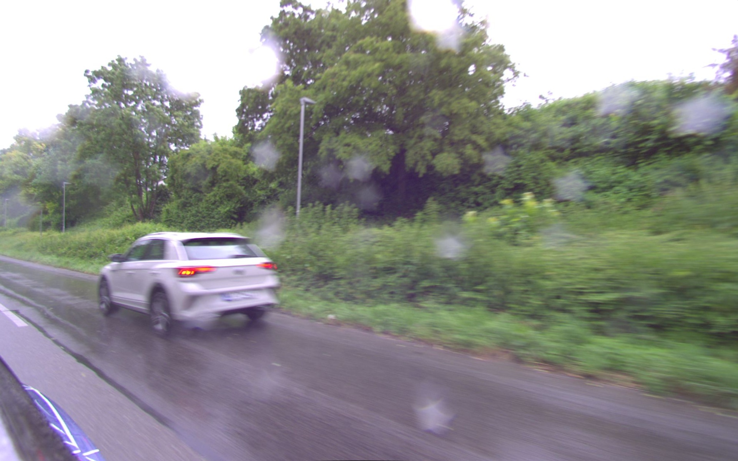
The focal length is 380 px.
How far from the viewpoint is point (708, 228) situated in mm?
5725

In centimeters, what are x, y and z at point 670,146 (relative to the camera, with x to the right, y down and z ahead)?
(901, -235, 1124)

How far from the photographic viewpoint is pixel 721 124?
10.9 metres

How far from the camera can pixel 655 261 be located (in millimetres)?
4736

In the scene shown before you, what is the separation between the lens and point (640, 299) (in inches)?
187

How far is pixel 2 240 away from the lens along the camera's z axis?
44.1 meters

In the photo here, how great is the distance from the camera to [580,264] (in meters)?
5.47

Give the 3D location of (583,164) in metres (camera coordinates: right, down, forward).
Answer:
(7.77, -2.23, 13.52)

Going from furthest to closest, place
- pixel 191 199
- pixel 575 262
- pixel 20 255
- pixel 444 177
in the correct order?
pixel 20 255 → pixel 191 199 → pixel 444 177 → pixel 575 262

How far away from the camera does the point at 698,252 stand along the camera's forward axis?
14.9 ft

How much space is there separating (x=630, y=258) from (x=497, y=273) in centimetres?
172

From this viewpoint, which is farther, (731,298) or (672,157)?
(672,157)

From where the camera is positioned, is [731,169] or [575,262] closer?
[575,262]

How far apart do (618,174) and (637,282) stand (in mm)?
9035

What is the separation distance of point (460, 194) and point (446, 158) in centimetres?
227

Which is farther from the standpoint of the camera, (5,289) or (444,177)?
(444,177)

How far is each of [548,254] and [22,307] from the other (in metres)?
10.7

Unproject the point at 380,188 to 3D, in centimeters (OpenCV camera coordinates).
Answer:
(93, -219, 2101)

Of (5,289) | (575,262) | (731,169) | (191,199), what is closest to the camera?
(575,262)

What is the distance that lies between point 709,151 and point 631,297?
30.3 feet

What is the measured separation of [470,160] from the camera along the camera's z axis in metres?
15.3

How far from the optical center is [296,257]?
5.18m

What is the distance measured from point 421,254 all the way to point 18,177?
82568 mm
